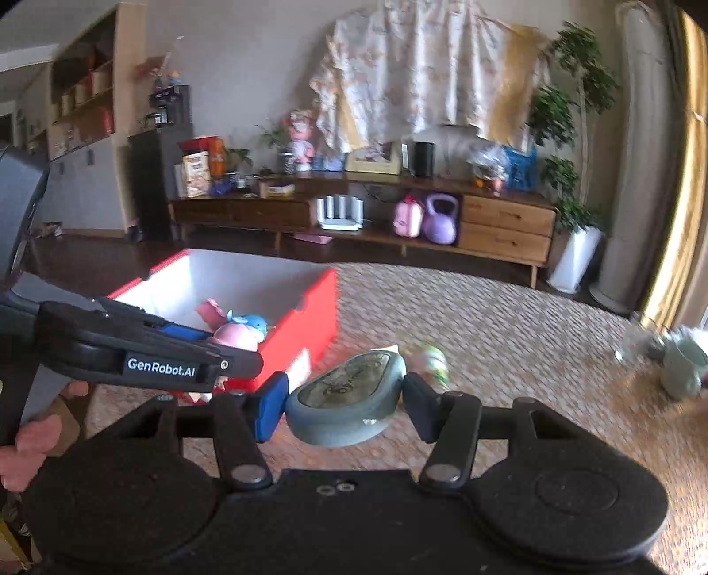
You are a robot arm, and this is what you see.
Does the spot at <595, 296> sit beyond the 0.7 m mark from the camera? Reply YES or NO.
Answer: YES.
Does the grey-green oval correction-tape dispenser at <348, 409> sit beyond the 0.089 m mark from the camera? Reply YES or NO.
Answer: YES.
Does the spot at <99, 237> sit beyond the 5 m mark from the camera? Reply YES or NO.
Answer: NO.
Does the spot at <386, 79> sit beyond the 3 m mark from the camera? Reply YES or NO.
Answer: NO.
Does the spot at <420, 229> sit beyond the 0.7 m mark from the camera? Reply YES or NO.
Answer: YES.
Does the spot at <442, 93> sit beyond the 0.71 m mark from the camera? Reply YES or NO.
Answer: YES.
